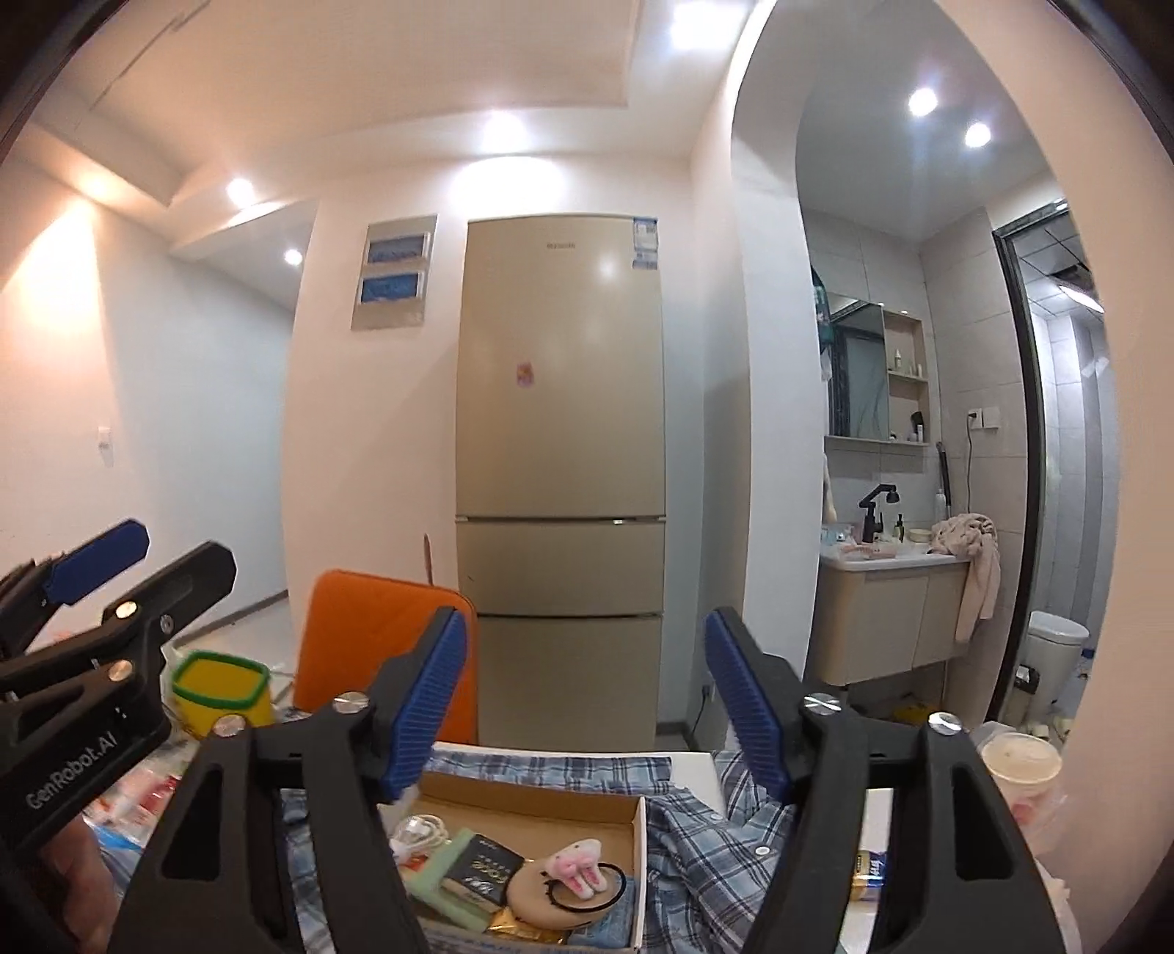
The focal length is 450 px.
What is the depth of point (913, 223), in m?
1.424
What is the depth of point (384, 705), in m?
0.074
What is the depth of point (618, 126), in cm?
135.2
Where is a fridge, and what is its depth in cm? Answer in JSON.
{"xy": [560, 362], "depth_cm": 107.0}
